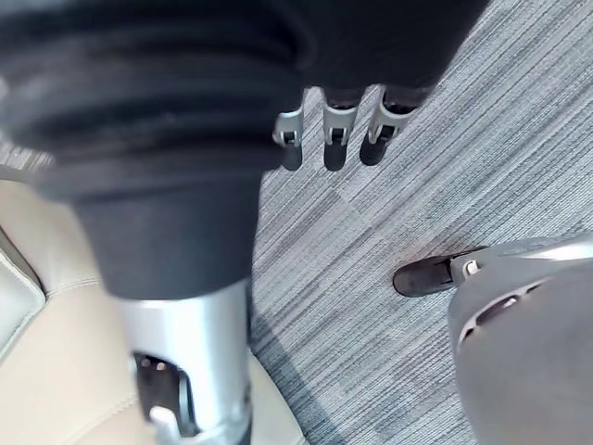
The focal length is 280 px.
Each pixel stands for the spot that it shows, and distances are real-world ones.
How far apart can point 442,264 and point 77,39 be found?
0.56 m

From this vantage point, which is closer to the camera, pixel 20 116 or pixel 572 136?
pixel 20 116

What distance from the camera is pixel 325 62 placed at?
61mm

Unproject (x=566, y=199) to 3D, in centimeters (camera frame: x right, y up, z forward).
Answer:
(46.6, 5.6, 45.6)

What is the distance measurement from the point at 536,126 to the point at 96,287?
0.78 metres

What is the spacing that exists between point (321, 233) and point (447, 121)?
1.090 ft

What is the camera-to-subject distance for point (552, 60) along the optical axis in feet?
1.58

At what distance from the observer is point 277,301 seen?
64.0 cm

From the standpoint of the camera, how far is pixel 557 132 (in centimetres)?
47.1

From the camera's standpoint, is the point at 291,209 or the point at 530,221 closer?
the point at 530,221

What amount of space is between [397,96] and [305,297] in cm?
54.5

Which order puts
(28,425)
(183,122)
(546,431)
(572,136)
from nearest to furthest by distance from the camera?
(183,122) < (546,431) < (28,425) < (572,136)

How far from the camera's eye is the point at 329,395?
0.58 m

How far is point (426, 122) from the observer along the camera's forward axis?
0.56 metres

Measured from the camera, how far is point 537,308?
0.569ft

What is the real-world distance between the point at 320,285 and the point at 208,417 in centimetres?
56.4

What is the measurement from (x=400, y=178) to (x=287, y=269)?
0.31 metres

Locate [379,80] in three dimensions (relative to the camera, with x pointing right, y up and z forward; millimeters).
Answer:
(24, 40, 72)

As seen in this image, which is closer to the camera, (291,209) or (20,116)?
(20,116)

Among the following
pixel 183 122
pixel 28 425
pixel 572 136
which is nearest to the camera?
pixel 183 122

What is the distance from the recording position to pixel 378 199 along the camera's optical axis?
576 millimetres

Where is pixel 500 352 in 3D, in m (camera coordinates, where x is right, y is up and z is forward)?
(0.138, -0.077, 0.178)

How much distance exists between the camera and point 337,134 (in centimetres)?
15.6
